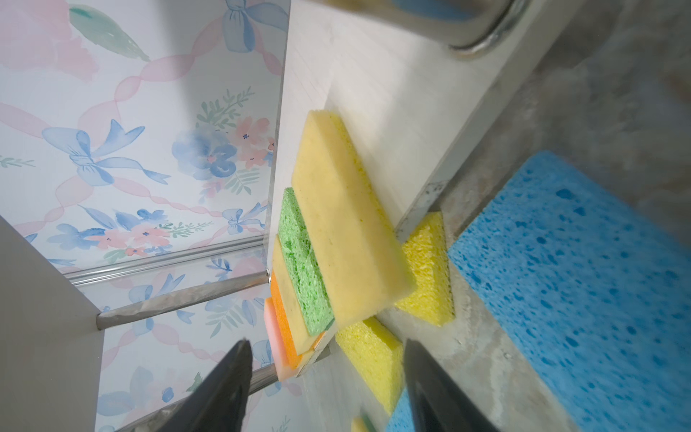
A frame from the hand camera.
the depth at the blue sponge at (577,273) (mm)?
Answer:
approximately 107 mm
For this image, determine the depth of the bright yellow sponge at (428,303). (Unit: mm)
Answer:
approximately 182 mm
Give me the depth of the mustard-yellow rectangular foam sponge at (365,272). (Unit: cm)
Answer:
approximately 12.9 cm
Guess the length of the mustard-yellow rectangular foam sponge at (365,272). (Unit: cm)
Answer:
approximately 12.5 cm
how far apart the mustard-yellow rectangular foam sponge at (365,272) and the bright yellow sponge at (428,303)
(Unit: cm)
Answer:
approximately 8.3 cm
